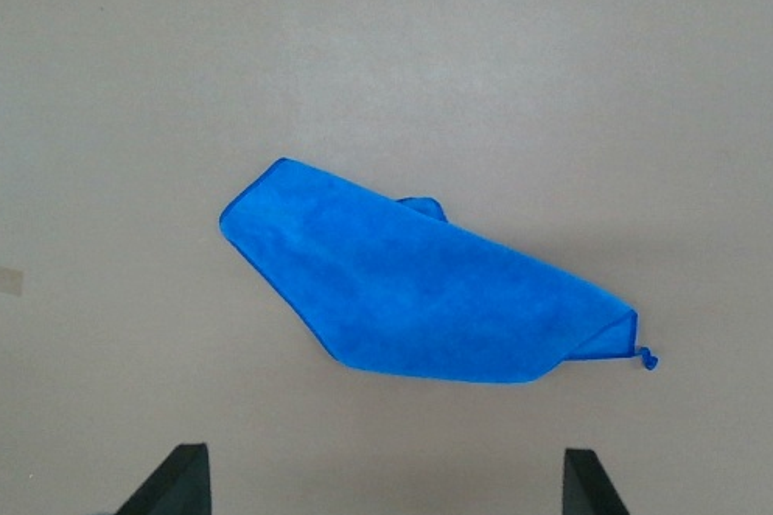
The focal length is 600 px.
fingertips to the blue cloth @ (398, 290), forward component along the tool axis only? [m] Leave out the unit.
Answer:
0.371
